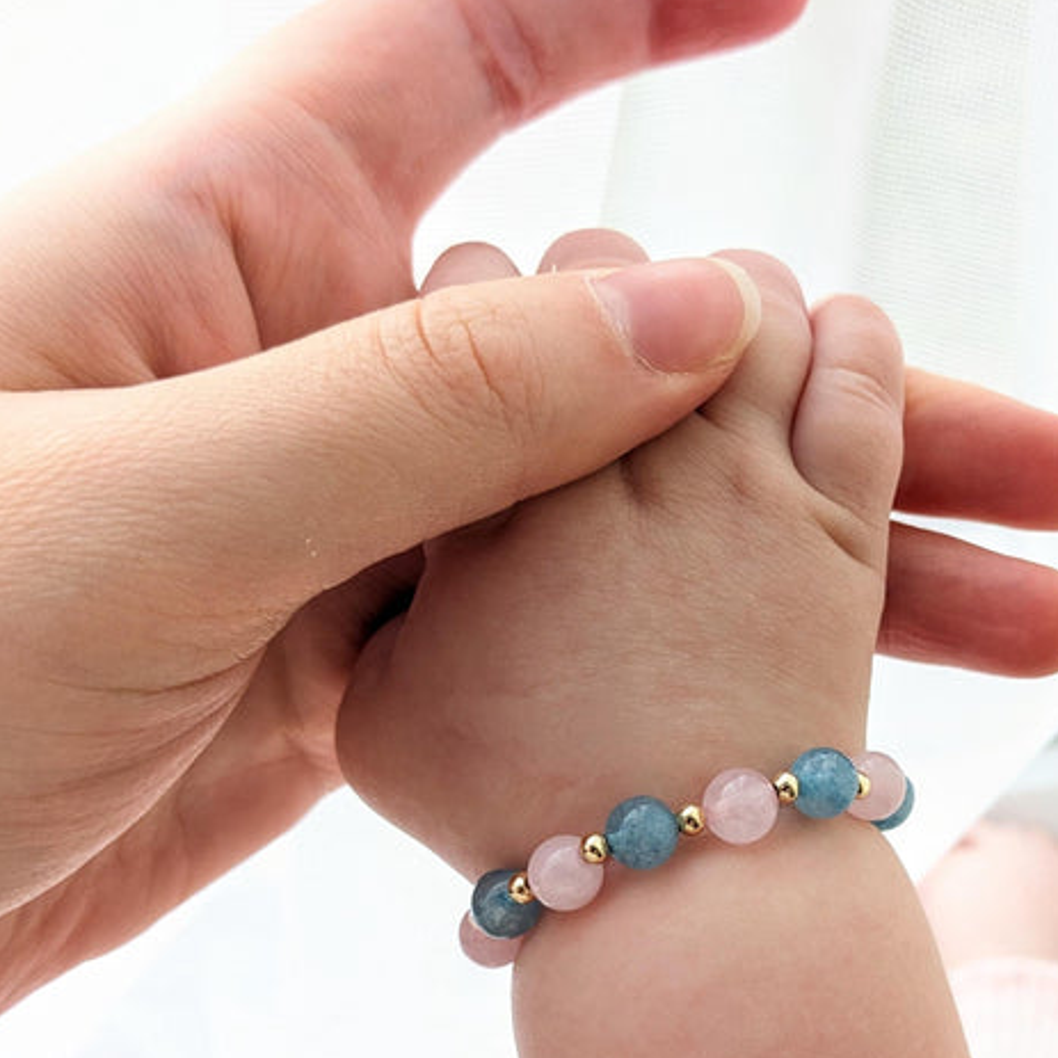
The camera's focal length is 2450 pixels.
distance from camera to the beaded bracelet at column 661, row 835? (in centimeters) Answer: Somewhere near 25.1 centimeters.
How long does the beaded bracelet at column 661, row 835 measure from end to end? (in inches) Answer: That's around 1.9 inches.
